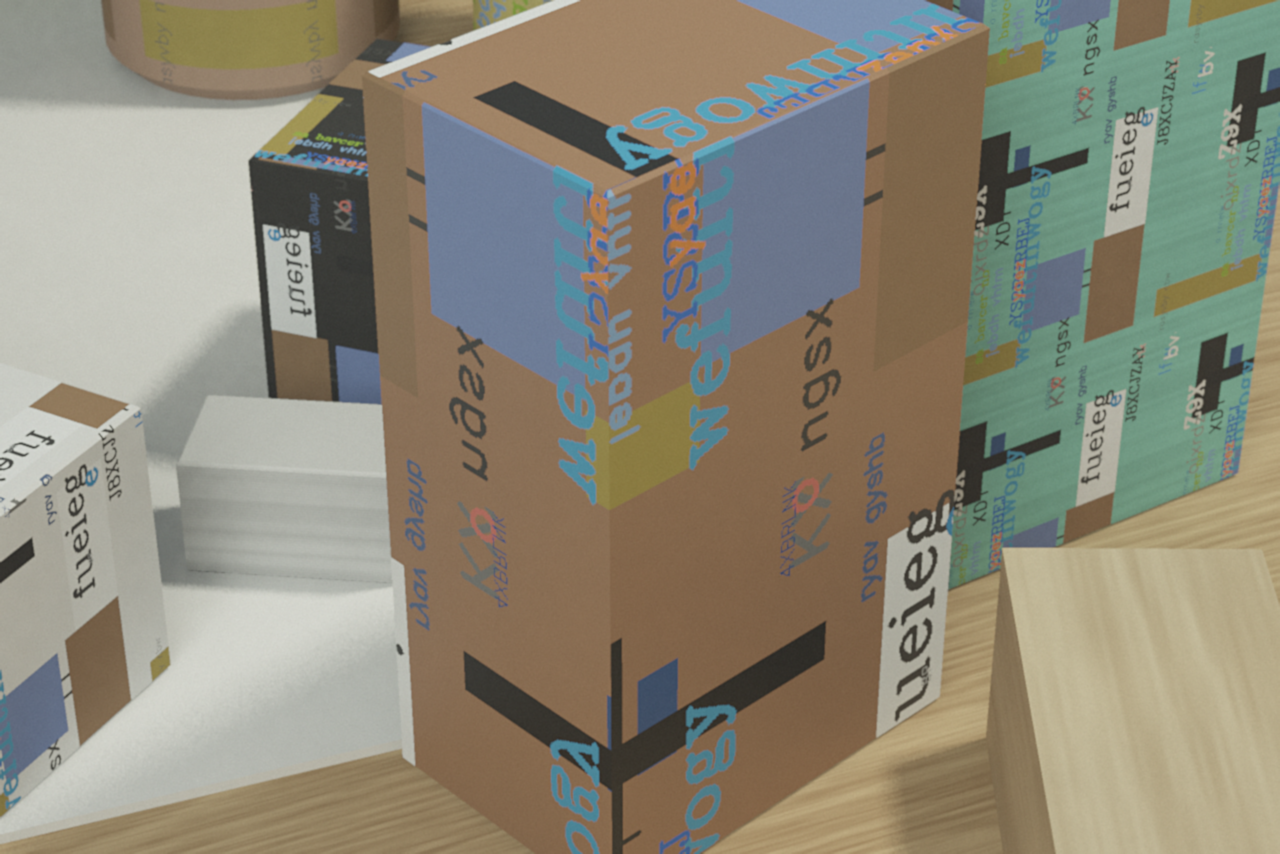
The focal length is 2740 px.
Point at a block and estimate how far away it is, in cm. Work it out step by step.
Location: (286, 490)
Edges: (281, 575), (290, 400)
Size in pixels = sqrt((290 - 281)^2 + (575 - 400)^2) = 175 px
True size ≈ 3.9 cm
Depth = focal length * true size / size in pixels = 2740 * 3.9 / 175 = 61.1 cm
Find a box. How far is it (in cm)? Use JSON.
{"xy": [670, 399], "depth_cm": 46.1}
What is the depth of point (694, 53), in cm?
47.2
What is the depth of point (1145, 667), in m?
0.50
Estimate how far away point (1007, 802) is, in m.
0.52
